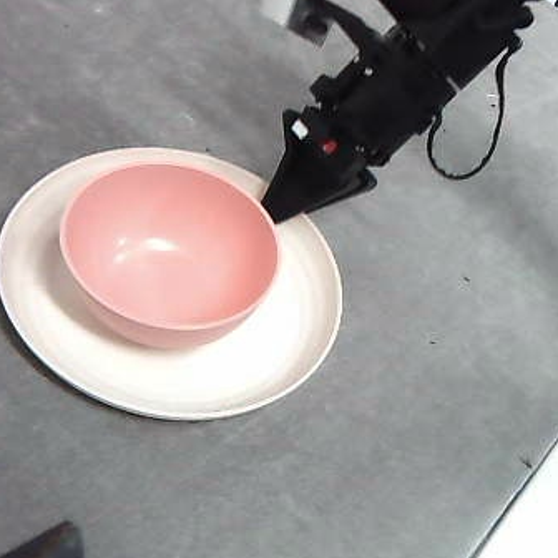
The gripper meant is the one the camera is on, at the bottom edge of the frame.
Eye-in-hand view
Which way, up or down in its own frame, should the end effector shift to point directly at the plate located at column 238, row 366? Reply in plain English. In the gripper's frame, the vertical direction toward the plate located at column 238, row 366 is down.
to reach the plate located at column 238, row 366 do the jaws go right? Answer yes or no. no
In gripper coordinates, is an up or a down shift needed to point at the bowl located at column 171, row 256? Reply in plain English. For pointing at the bowl located at column 171, row 256, the required vertical shift in the gripper's own frame is down.
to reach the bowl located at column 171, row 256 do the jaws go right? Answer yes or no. no
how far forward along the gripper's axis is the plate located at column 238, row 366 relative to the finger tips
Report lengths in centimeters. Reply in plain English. Moving straight along its axis, the tool tip reaches the level of the plate located at column 238, row 366 after 32.0 cm.
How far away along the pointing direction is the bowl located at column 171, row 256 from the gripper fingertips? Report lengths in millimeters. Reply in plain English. The fingertips would draw even with the bowl located at column 171, row 256 after a forward move of 369 mm.
